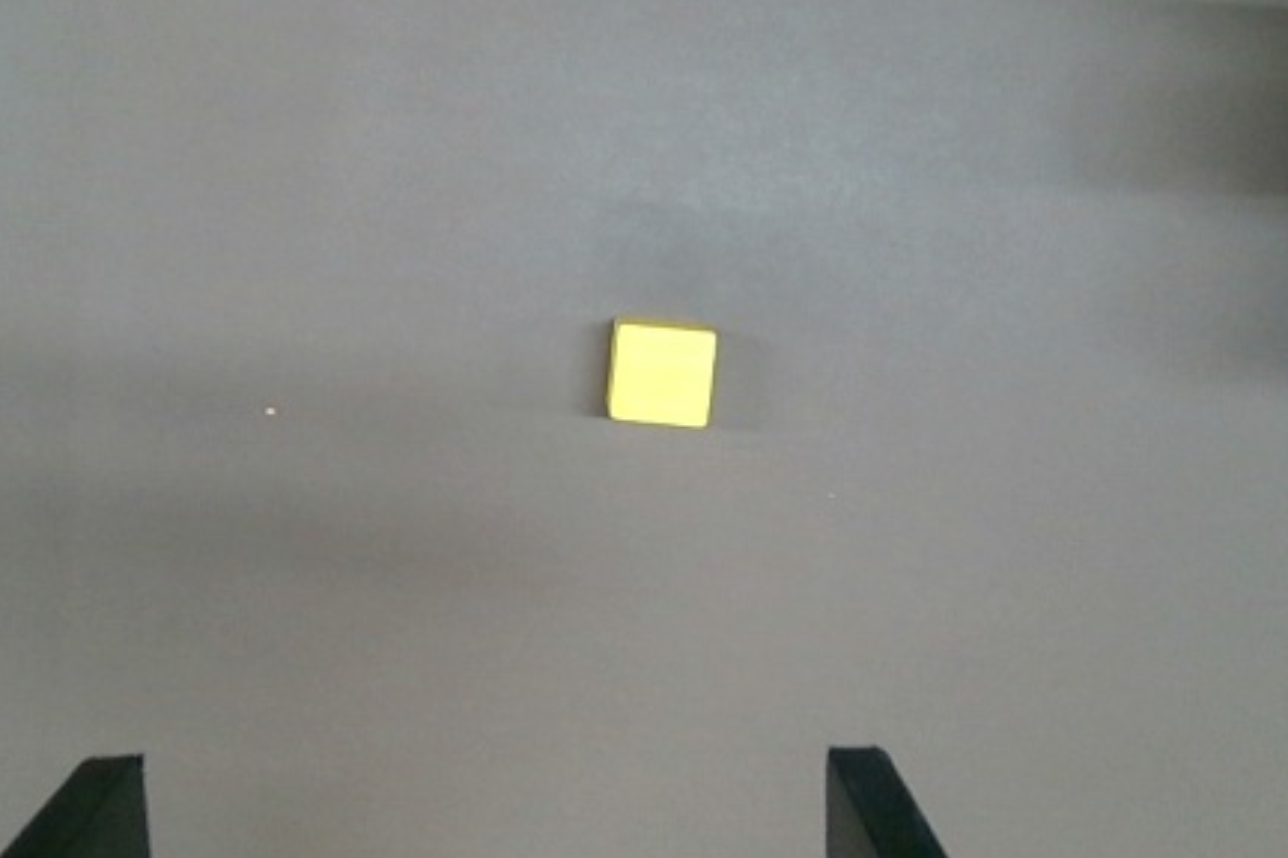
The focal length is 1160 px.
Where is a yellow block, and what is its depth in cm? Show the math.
Location: (660, 361)
Edge pixels: (656, 424), (665, 323)
Size in pixels = √((665 − 656)² + (424 − 323)²) = 101 px
Actual size ≈ 5.1 cm
Depth = focal length × actual size / size in pixels = 1160 × 5.1 / 101 = 58.6 cm
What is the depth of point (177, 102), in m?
0.62
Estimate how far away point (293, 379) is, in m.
0.63
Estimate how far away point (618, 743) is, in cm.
65.4
